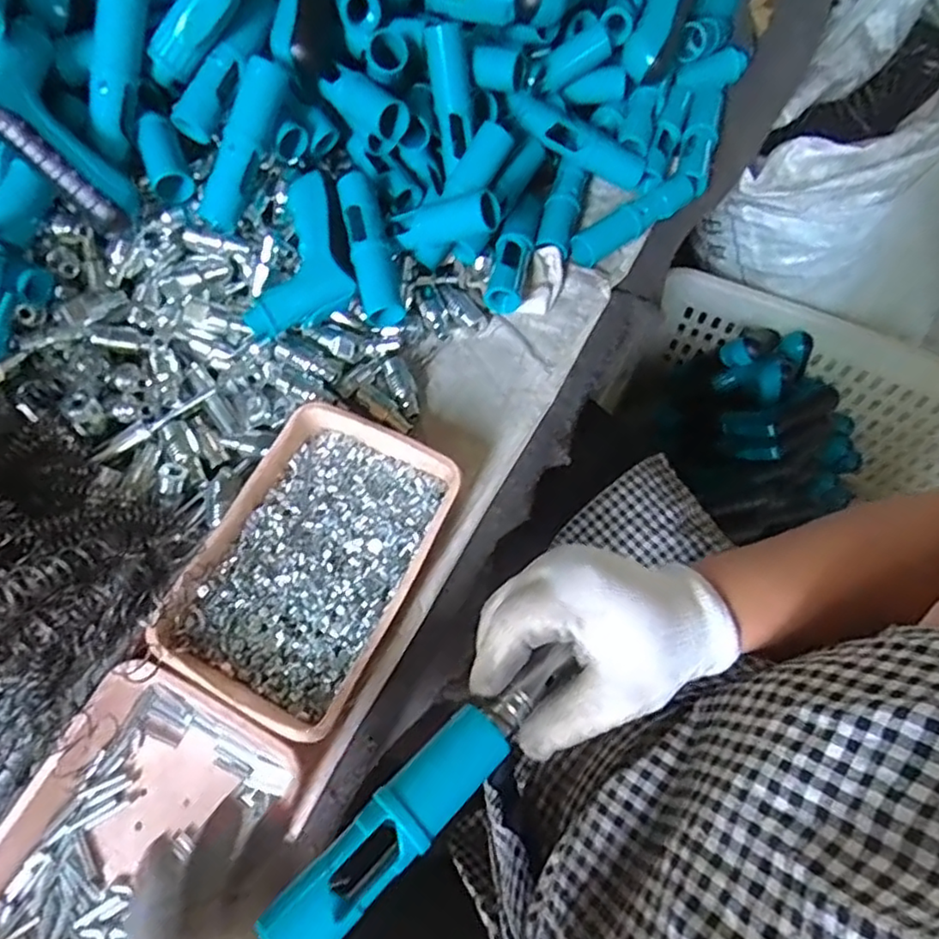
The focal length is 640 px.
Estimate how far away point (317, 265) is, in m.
0.47
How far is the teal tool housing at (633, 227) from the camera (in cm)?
56.3
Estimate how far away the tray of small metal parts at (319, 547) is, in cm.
43.4
